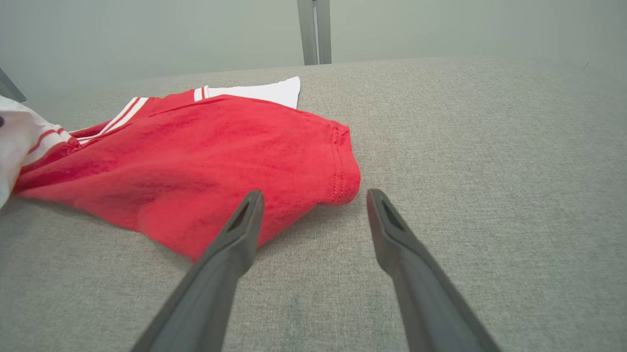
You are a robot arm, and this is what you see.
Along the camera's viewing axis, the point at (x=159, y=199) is 177 millimetres out.
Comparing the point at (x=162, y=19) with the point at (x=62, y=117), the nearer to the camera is the point at (x=62, y=117).
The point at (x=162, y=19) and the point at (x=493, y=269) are 828 millimetres apart.
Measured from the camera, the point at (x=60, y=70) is 732 millimetres away.
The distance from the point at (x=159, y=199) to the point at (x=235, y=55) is 629 millimetres.
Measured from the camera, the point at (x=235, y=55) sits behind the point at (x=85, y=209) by 495 millimetres.
